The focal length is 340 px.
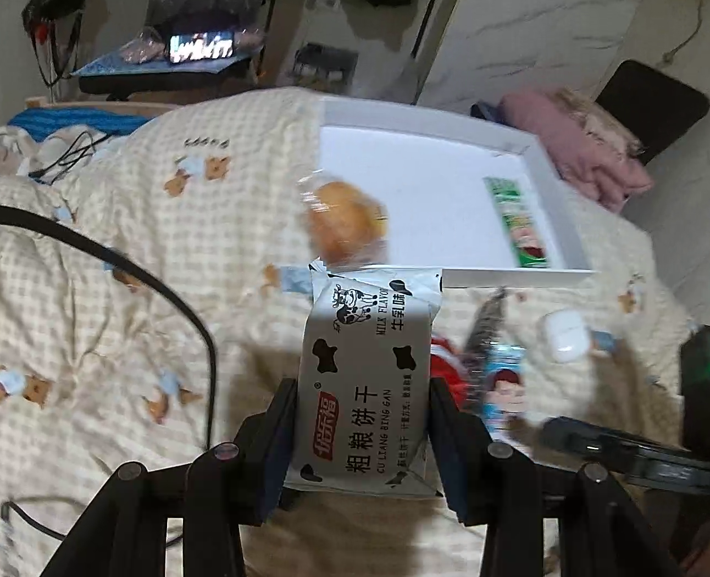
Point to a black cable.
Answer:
(149, 277)

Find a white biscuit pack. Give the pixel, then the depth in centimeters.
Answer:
[365,387], 10.5 centimeters

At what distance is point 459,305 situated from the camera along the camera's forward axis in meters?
0.281

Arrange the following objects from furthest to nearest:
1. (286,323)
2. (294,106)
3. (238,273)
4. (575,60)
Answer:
(575,60), (294,106), (238,273), (286,323)

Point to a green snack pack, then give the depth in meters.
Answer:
(522, 224), 0.316 meters

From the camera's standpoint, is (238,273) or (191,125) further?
(191,125)

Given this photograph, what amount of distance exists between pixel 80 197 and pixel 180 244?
0.654 feet

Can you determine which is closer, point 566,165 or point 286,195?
point 286,195

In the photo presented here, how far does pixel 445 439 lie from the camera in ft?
0.274

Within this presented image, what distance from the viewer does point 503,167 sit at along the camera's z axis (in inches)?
14.18

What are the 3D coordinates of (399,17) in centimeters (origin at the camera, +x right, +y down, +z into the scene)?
(20.8, -133.3, 125.5)

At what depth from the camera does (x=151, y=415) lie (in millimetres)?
204

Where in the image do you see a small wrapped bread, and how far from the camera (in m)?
(345,224), 0.218 m

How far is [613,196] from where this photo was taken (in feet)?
2.083

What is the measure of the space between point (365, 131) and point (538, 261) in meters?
0.227

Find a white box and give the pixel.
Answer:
[557, 184]

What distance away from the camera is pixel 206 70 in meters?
0.572

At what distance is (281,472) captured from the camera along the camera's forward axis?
0.263 feet

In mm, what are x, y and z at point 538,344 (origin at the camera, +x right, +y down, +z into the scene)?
(167, 50, 272)

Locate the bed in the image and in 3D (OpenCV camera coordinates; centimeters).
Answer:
[94,284], at (-24.8, -0.6, 25.2)

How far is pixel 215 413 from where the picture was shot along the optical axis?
208mm

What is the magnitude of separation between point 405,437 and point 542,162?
1.239 feet

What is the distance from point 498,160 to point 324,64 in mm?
1294
